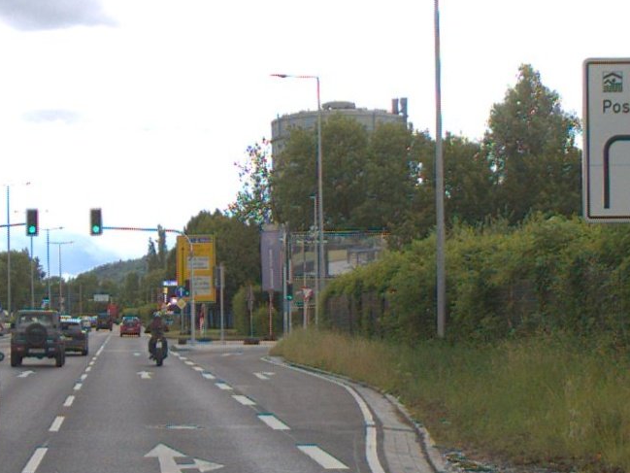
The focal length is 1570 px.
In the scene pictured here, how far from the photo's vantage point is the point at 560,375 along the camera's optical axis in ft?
79.2

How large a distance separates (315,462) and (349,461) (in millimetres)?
390

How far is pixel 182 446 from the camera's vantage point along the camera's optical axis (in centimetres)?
1911

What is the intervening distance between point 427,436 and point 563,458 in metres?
4.73

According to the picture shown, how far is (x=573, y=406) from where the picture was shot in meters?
20.3

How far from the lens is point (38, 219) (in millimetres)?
78869

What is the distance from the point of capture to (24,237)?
78.6 m

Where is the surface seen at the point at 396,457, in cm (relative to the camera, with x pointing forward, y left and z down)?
(1786, -93, 240)

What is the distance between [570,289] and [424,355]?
6067 millimetres

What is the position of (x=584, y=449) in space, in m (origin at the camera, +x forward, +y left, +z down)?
(17.14, -2.91, 2.19)

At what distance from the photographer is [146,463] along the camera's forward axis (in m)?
16.8

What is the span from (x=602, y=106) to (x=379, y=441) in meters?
4.99

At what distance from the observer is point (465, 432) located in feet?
71.6

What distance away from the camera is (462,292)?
38120 mm

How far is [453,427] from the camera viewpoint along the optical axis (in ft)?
75.7

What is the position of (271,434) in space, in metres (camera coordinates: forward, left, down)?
(20.96, 0.58, 2.54)

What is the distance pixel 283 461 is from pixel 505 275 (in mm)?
17298

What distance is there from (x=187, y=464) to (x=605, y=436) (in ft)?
15.0
